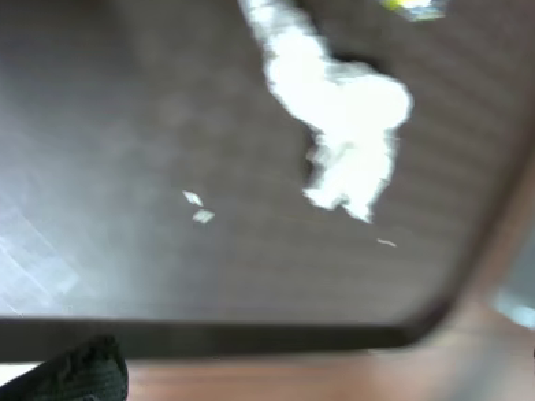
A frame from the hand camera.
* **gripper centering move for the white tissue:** 0.009 m to the right, then 0.024 m up.
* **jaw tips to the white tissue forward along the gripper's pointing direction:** 0.129 m.
